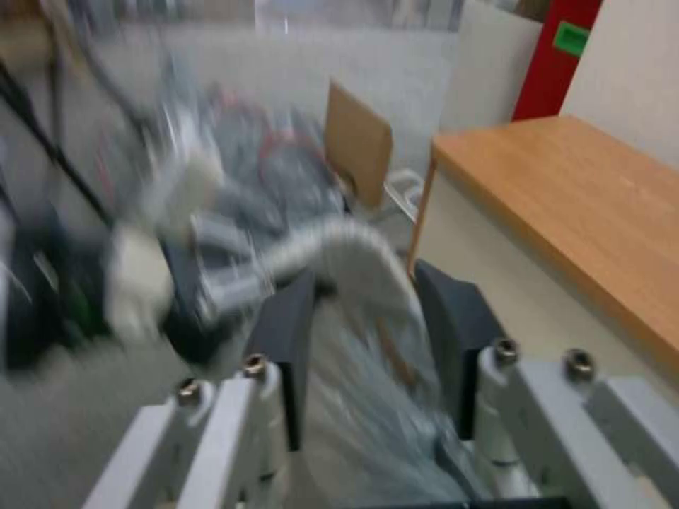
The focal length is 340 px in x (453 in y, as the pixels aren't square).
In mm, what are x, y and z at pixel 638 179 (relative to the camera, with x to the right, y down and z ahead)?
(396, -75, 452)

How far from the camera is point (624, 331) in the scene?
0.919 ft

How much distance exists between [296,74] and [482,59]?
41.65 inches

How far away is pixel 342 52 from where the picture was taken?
208.6 centimetres

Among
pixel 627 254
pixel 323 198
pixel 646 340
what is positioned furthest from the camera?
pixel 323 198

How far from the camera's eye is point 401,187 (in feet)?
3.966

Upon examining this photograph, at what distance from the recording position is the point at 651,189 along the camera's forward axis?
43.8cm

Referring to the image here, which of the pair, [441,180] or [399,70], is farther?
[399,70]

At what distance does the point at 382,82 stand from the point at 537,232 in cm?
168.8

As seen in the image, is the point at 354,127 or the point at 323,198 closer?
the point at 323,198

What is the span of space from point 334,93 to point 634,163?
2.805 feet

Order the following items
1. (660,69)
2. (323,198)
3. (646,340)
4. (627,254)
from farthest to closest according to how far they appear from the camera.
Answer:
(323,198) → (660,69) → (627,254) → (646,340)

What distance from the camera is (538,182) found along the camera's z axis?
1.313 ft

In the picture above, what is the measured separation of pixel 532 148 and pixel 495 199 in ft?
0.505

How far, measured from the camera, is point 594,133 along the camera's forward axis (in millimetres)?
546

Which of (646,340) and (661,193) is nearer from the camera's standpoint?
(646,340)

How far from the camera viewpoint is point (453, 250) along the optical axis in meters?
0.443

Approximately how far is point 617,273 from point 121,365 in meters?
0.760

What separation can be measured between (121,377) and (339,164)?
0.801 metres

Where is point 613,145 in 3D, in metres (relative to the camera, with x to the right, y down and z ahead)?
(0.424, -0.128, 0.527)

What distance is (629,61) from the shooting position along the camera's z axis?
521mm

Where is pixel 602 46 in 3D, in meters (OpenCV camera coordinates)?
(0.422, -0.252, 0.547)

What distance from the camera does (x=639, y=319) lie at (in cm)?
26.9
